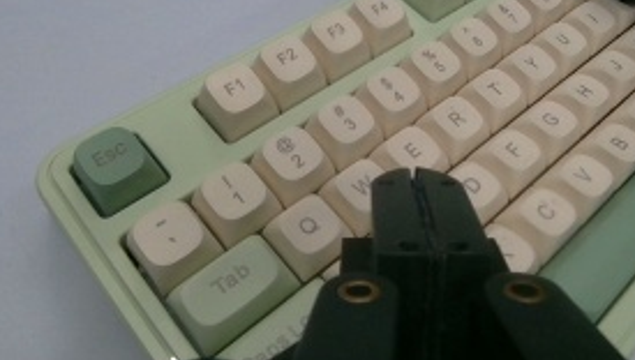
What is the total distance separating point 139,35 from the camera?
0.705 feet

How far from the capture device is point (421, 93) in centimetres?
15.2

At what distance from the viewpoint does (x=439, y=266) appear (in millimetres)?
73

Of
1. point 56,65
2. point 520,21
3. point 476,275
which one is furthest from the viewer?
point 56,65

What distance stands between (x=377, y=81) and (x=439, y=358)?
0.096 meters

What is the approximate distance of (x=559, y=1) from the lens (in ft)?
0.581

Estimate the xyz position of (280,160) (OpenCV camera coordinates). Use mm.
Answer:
(-10, -5, 136)

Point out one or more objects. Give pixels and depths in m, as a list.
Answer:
- keyboard [518, 79]: 0.161 m

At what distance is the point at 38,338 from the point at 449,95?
14.0cm

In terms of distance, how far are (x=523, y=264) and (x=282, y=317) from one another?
62 millimetres

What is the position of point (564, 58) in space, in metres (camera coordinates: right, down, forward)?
(0.085, -0.042, 0.165)

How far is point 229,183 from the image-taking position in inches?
5.20

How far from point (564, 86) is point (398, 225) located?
0.111 metres

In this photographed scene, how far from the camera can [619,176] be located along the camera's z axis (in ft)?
0.460

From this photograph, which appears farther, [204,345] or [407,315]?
[204,345]

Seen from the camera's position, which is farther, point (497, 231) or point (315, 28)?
point (315, 28)

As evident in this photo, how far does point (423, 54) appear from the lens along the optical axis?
0.518 ft

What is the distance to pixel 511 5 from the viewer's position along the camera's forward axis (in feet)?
0.568
